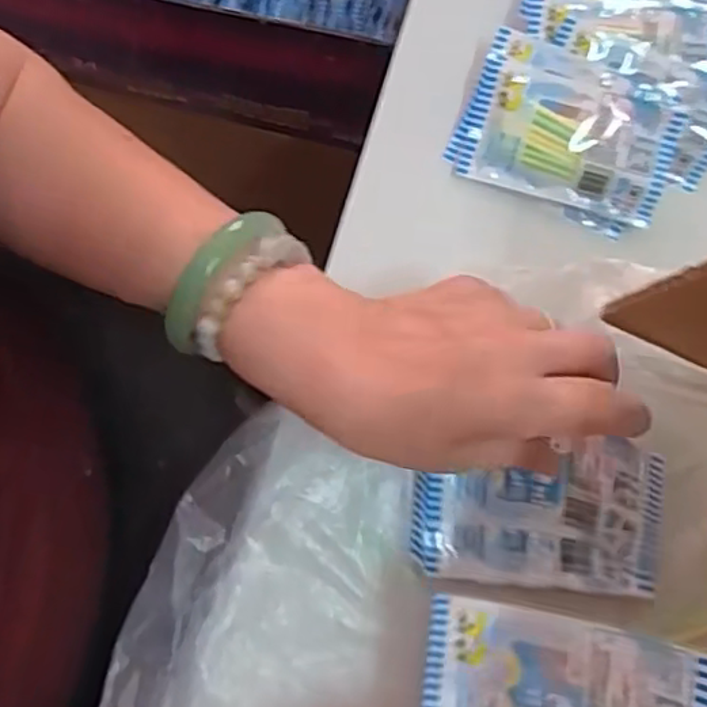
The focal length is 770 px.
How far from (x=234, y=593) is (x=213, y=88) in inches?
15.57

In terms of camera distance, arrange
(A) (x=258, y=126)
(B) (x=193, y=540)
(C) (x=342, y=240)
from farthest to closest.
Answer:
(A) (x=258, y=126) > (C) (x=342, y=240) > (B) (x=193, y=540)

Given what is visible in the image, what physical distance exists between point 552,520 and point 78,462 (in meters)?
0.228

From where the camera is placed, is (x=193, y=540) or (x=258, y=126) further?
(x=258, y=126)

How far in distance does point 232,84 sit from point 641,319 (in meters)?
0.375

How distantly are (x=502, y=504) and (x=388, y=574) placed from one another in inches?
2.49

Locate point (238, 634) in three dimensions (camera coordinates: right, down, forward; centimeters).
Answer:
(-5.4, 12.6, 37.6)

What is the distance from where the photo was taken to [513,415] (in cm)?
31.5

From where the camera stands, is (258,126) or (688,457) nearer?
(688,457)

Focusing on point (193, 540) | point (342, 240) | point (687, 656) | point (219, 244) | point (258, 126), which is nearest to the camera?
point (687, 656)

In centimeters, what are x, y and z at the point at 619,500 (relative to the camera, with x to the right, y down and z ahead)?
(11.7, 6.2, 36.0)

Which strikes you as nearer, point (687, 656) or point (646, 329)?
point (687, 656)

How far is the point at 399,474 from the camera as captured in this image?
0.388 meters

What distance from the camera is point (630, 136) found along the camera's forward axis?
1.308 feet

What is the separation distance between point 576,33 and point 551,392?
8.58 inches

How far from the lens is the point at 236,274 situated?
13.06 inches

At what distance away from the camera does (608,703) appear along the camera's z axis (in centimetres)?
32.1

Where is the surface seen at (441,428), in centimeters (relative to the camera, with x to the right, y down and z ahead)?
(3.6, 2.9, 32.5)

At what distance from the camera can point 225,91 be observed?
59.6cm

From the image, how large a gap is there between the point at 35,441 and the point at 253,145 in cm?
40.3

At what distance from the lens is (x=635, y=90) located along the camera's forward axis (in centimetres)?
40.7

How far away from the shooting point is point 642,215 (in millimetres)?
411

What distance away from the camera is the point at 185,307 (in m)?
0.352
